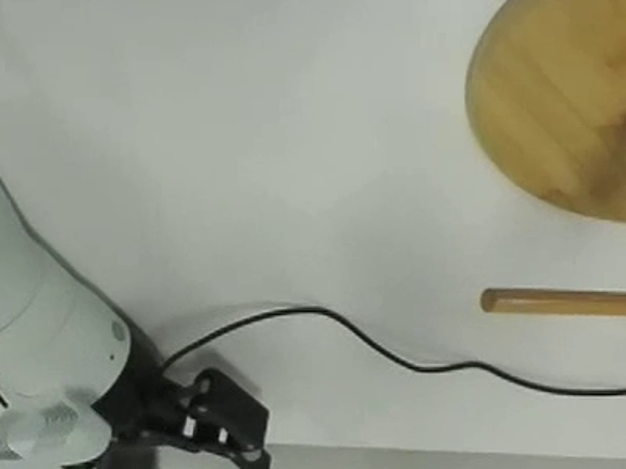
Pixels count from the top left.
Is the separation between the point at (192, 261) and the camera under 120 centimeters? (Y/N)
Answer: Y
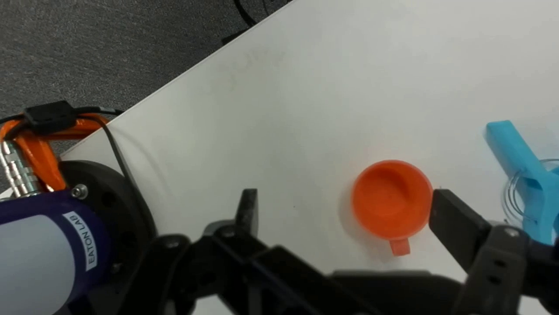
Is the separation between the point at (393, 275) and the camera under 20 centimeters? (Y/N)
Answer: Y
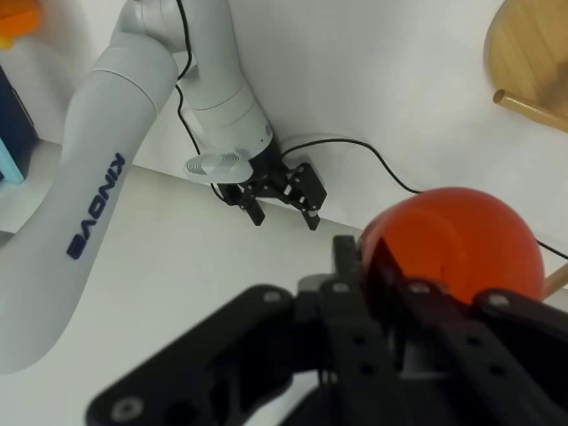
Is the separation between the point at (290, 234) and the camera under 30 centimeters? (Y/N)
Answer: N
